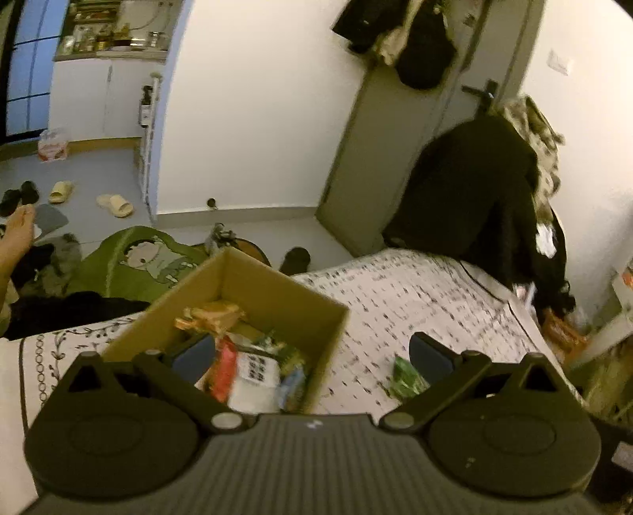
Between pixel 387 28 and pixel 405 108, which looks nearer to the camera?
pixel 387 28

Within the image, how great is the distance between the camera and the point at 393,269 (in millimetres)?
529

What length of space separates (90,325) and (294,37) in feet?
4.09

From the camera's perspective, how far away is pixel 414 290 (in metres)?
0.50

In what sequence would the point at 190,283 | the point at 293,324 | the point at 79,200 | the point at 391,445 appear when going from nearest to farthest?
the point at 391,445
the point at 190,283
the point at 293,324
the point at 79,200

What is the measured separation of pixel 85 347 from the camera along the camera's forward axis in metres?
0.24

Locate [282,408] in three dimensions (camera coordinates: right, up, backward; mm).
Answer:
(-26, -121, -227)

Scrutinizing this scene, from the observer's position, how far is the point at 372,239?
1398mm

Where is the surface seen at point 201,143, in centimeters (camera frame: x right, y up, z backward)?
(-45.9, 49.4, -107.1)

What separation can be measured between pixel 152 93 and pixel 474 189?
4.437 ft

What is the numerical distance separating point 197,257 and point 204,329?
903mm

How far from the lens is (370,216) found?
1.39 m

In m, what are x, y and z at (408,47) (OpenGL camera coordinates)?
(0.385, 0.885, -0.920)

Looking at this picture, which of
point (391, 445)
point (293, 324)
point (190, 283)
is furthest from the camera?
point (293, 324)

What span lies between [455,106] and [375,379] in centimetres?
109.7

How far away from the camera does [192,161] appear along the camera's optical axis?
3.605 ft

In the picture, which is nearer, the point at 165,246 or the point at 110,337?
the point at 110,337

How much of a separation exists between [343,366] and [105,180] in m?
1.68

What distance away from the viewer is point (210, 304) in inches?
12.21

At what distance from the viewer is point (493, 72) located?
0.78 meters

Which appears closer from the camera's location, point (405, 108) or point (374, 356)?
point (374, 356)

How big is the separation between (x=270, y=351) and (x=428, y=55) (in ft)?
3.97

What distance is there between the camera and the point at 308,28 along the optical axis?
95.7cm
